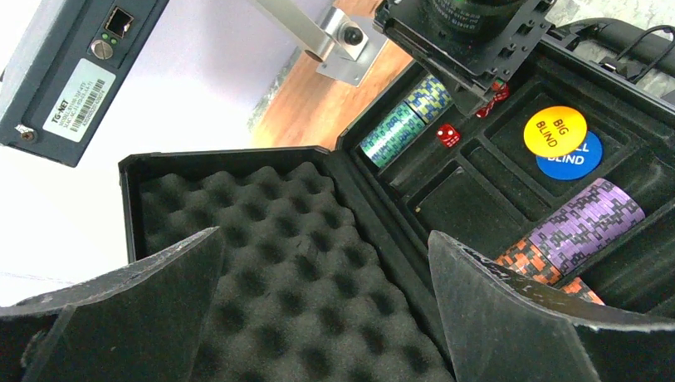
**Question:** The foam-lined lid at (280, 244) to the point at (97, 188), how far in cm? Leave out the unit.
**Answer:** 43.4

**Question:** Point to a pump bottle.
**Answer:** Not in this picture.

